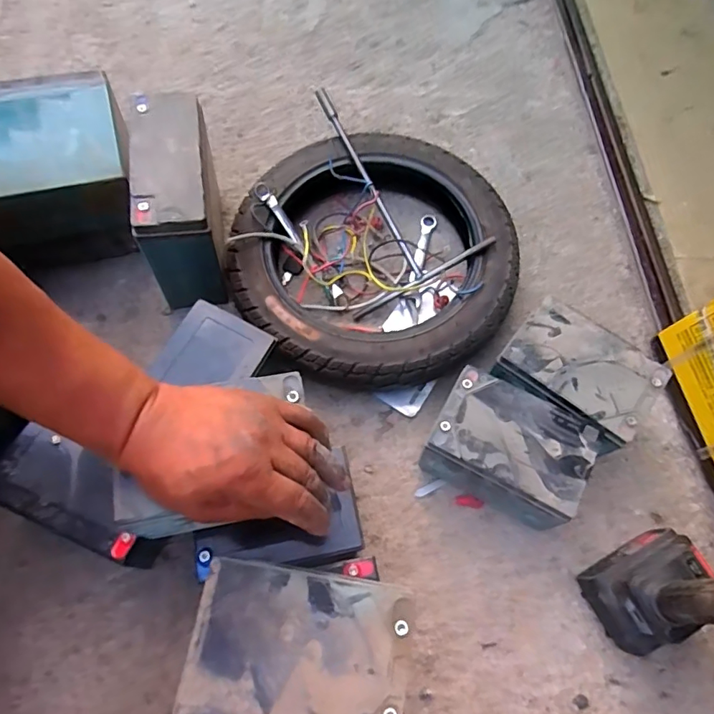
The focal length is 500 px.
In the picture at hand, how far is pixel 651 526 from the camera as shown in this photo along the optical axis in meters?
0.55

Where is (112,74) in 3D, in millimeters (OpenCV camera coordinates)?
(-372, -430, 763)

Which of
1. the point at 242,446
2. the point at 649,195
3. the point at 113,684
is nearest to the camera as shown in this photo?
the point at 242,446

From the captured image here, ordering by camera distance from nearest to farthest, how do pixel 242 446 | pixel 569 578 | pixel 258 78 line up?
pixel 242 446 < pixel 569 578 < pixel 258 78

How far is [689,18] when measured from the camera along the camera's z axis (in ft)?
3.05

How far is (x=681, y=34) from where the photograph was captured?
91.0cm

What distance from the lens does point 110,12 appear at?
2.692 feet

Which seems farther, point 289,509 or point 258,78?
point 258,78

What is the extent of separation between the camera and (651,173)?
0.76 meters

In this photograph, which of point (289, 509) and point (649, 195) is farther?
point (649, 195)

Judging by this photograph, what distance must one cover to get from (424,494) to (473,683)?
0.19 m

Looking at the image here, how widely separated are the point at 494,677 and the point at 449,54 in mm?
904

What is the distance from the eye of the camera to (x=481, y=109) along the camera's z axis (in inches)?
31.26

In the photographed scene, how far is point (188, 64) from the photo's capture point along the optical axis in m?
0.79

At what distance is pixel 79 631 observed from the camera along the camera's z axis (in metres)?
0.49

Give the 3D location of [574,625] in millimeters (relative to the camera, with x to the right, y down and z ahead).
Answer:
(222, 274, 510)

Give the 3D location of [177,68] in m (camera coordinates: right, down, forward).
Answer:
(-0.282, -0.453, 0.786)

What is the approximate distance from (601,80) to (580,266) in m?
0.38

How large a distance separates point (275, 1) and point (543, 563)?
98.1cm

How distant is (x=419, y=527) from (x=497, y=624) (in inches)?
4.74

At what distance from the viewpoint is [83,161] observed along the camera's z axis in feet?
1.68

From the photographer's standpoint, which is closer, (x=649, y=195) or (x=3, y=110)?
(x=3, y=110)

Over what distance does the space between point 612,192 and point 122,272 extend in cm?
69.4
